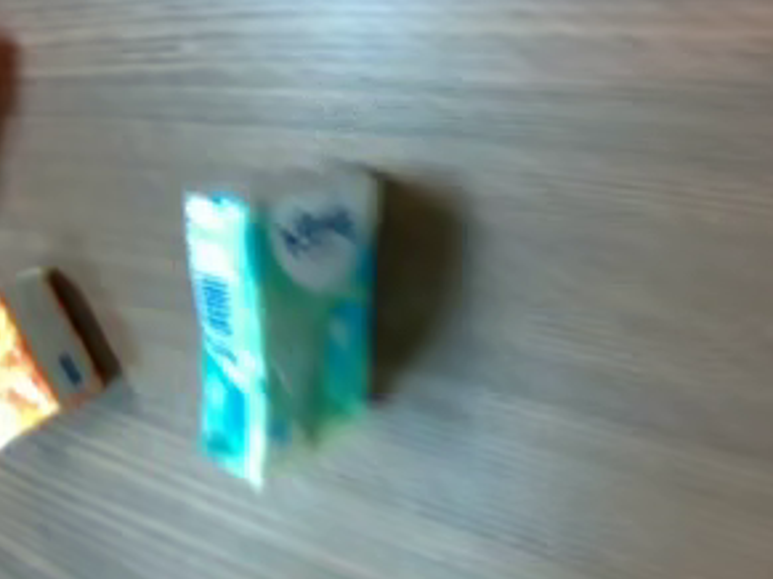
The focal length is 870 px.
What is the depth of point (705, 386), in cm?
19.6
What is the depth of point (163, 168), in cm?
27.9
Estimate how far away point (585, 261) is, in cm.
20.4
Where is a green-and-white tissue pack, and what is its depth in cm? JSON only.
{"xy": [282, 232], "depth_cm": 20.4}
